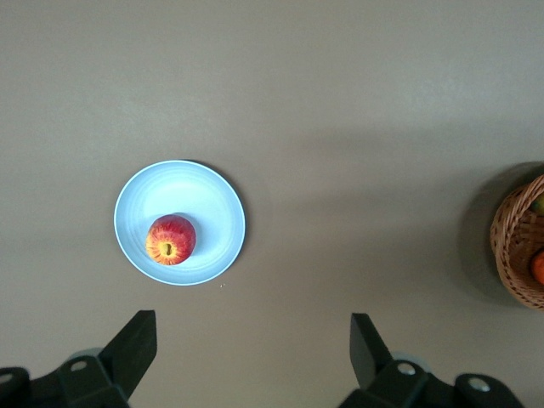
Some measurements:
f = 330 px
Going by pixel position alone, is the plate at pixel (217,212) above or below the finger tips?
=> above
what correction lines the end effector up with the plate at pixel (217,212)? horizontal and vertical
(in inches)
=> left 3.2 inches; up 0.9 inches
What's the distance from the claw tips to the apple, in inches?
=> about 12.9 inches
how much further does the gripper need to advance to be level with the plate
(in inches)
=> about 14.0 inches
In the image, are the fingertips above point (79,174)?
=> no
